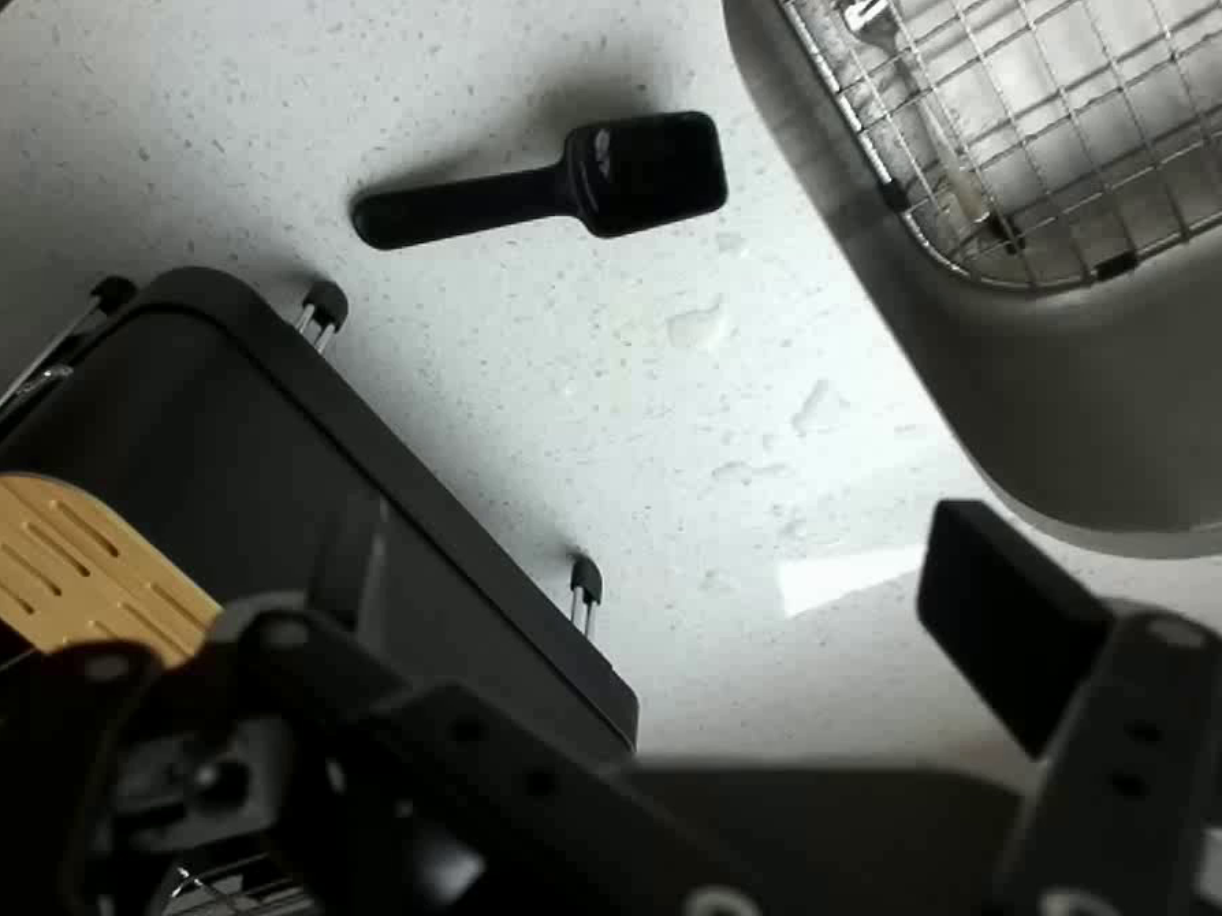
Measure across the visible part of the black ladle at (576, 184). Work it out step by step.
True size ≈ 14.8 cm
Opposite edges: (352, 222), (720, 160)
Size in the image = √((720 − 352)² + (222 − 160)²) = 373 px
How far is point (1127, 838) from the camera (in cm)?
7.7
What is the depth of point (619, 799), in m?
0.081
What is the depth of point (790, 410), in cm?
44.2
